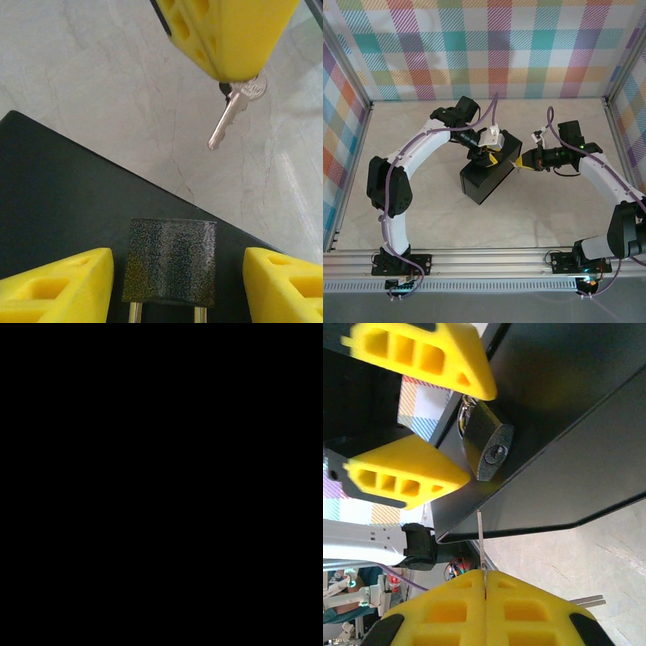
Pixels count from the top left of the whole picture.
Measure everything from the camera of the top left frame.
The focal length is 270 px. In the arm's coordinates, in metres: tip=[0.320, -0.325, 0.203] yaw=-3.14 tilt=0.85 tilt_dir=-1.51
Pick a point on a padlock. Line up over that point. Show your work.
Padlock: at (170, 258)
Spot straight below the gripper: (179, 262)
Gap right in the image ≈ -0.002 m
Gap up in the image ≈ 0.001 m
Image right, in the arm's axes = (cos(yaw), sin(yaw)) = (cos(-3.14), sin(-3.14)) = (-1.000, -0.002)
Image up, in the arm's axes = (-sin(yaw), cos(yaw)) = (0.002, -1.000)
Move = gap right × image right + gap up × image up = -0.002 × (-1.000, -0.002) + 0.001 × (0.002, -1.000) = (0.002, -0.001) m
Goal = tip + move = (0.320, -0.325) + (0.002, -0.001) = (0.322, -0.326) m
Length of the move = √(0.002² + (-0.001)²) = 0.002 m
Lined up before moving (within 0.02 m)? 0.002 < 0.02, so yes
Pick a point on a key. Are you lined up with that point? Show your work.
Key: at (234, 108)
Spot straight below the gripper: (179, 262)
Gap right in the image ≈ 0.022 m
Gap up in the image ≈ 0.053 m
Image right, in the arm's axes = (cos(yaw), sin(yaw)) = (cos(-3.14), sin(-3.14)) = (-1.000, -0.002)
Image up, in the arm's axes = (-sin(yaw), cos(yaw)) = (0.002, -1.000)
Move = gap right × image right + gap up × image up = 0.022 × (-1.000, -0.002) + 0.053 × (0.002, -1.000) = (-0.022, -0.053) m
Goal = tip + move = (0.320, -0.325) + (-0.022, -0.053) = (0.298, -0.378) m
Length of the move = √((-0.022)² + (-0.053)²) = 0.057 m
Lined up (within 0.02 m)? 0.057 ≥ 0.02, so no
